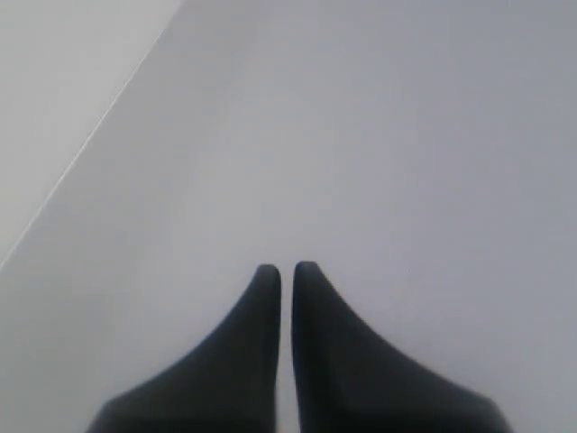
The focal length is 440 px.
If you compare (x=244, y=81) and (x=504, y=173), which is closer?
(x=504, y=173)

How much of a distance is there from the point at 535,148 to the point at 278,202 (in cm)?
20.9

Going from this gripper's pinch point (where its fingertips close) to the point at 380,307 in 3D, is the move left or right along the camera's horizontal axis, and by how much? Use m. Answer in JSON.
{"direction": "right", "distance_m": 0.066}

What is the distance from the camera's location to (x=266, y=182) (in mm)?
394

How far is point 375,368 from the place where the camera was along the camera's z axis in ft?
0.22

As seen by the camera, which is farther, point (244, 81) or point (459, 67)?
point (244, 81)

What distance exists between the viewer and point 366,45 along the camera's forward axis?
1.432 ft

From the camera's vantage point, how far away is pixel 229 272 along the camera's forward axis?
36.5 centimetres

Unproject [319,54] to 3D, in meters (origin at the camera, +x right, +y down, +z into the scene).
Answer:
(0.033, -0.142, 0.446)

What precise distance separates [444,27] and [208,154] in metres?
0.25

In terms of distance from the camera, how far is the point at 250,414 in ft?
0.17

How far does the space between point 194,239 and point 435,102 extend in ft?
0.79

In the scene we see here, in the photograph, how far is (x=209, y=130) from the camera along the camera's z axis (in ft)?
1.43

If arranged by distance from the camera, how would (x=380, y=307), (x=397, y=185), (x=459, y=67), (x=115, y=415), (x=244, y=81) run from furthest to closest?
(x=244, y=81) > (x=459, y=67) > (x=397, y=185) > (x=380, y=307) > (x=115, y=415)

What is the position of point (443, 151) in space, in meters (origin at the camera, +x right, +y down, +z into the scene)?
(0.128, -0.037, 0.365)

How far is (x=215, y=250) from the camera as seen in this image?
14.87 inches

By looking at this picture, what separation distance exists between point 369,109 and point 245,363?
0.36 meters

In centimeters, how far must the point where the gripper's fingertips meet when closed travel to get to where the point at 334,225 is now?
24.2

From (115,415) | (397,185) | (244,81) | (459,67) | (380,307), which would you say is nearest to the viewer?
(115,415)

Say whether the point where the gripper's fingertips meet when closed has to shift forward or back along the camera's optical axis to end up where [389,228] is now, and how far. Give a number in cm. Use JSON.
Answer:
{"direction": "forward", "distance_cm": 22.7}

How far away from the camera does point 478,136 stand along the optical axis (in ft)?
1.20

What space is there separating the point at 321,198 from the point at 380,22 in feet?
0.66

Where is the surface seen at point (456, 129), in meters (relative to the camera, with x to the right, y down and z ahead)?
(0.141, -0.056, 0.371)

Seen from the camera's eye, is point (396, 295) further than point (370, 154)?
No

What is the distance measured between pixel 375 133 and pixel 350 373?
0.34m

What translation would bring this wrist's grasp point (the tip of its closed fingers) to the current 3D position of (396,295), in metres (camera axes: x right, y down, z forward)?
(0.078, 0.040, 0.202)

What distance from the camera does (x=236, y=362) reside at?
0.07 meters
